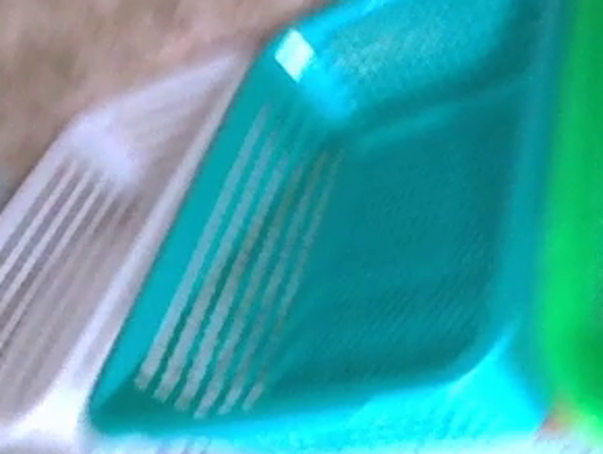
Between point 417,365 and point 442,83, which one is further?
point 442,83

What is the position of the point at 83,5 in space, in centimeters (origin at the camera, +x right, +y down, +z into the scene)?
(-17.6, -18.1, 73.1)

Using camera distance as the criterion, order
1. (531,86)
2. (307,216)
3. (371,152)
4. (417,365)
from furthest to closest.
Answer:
1. (371,152)
2. (307,216)
3. (417,365)
4. (531,86)

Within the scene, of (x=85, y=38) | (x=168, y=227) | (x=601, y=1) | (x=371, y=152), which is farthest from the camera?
(x=85, y=38)

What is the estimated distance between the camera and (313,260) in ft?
1.91

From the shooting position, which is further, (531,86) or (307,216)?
(307,216)

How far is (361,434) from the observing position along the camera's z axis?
388 mm

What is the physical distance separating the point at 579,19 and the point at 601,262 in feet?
0.49

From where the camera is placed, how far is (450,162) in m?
0.57

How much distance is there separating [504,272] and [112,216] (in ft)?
1.87

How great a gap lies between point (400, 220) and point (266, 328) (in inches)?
4.64

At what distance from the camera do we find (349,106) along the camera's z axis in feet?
2.11

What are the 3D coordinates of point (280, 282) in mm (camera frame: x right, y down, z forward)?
(-13, 38, 558)

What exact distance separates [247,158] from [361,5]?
0.13 metres

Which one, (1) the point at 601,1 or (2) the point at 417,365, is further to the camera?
(2) the point at 417,365

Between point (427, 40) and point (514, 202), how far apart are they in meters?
0.28

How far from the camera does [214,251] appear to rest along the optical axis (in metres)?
0.54

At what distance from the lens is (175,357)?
48.8 centimetres

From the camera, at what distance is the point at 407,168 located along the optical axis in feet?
1.97

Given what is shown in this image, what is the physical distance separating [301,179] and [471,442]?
10.67 inches

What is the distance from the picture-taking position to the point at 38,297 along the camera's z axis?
2.488ft

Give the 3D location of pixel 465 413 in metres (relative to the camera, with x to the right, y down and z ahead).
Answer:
(0.071, 0.082, 0.345)

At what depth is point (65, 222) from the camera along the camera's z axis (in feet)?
2.60
